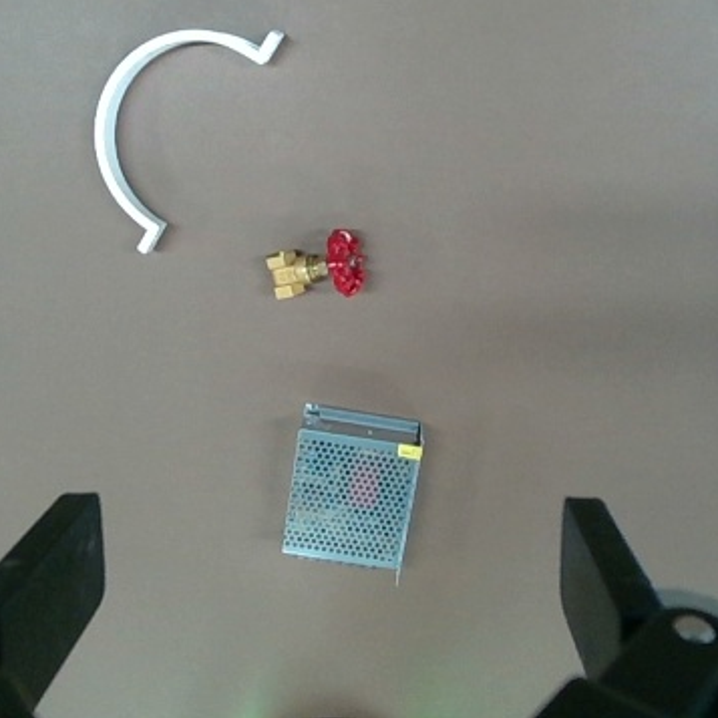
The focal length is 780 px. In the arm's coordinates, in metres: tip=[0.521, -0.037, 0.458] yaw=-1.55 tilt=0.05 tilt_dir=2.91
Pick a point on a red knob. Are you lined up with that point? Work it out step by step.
Red knob: pixel (344, 258)
Spot straight below the gripper: (375, 246)
Error right in the picture ≈ -0.022 m
Error up in the picture ≈ -0.004 m
Picture right, in the arm's axes = (cos(yaw), sin(yaw)) = (cos(-1.55), sin(-1.55)) = (0.021, -1.000)
Picture up, in the arm's axes = (-sin(yaw), cos(yaw)) = (1.000, 0.021)
Move = error right × picture right + error up × picture up = -0.022 × (0.021, -1.000) + (-0.004) × (1.000, 0.021) = (-0.004, 0.022) m
Target = tip + move = (0.521, -0.037) + (-0.004, 0.022) = (0.517, -0.015) m
Length of the move = √((-0.004)² + 0.022²) = 0.022 m
Lined up (within 0.02 m)? 0.022 ≥ 0.02, so no
